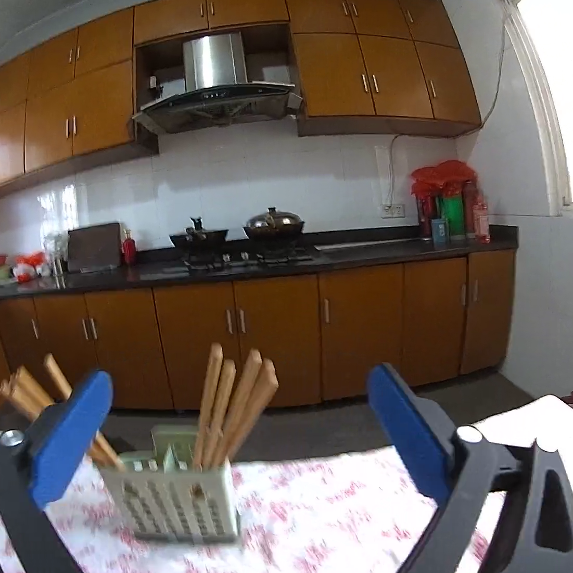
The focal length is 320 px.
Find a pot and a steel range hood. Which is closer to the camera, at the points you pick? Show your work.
Pot: pixel (271, 225), depth ≈ 156.4 cm
Steel range hood: pixel (219, 96), depth ≈ 142.0 cm
Compare the depths: 142.0 < 156.4
Closer to the camera: steel range hood
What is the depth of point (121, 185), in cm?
198.8
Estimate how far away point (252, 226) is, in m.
1.617
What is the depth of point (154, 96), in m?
1.809
